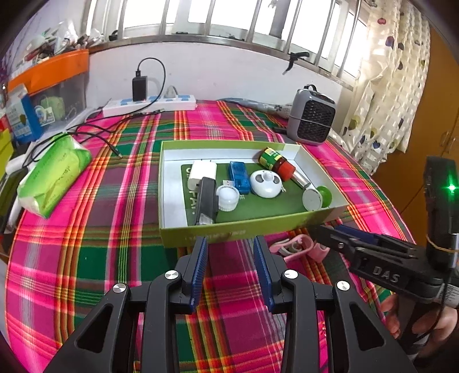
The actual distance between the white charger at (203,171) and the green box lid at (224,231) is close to 9.0 centimetres.
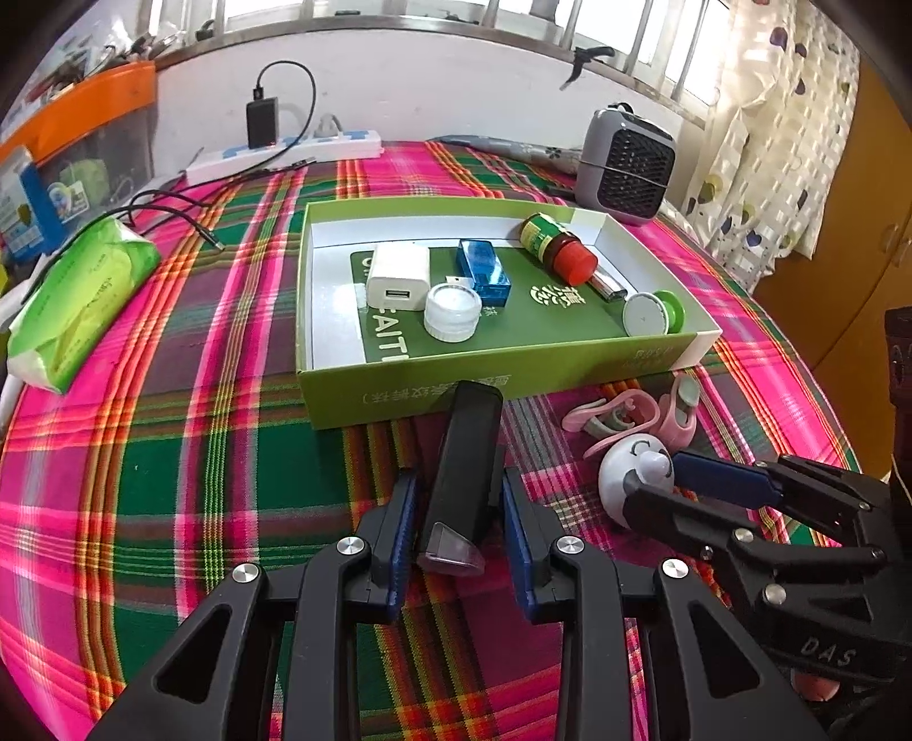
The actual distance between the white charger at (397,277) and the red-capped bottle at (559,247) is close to 11.4 centimetres.
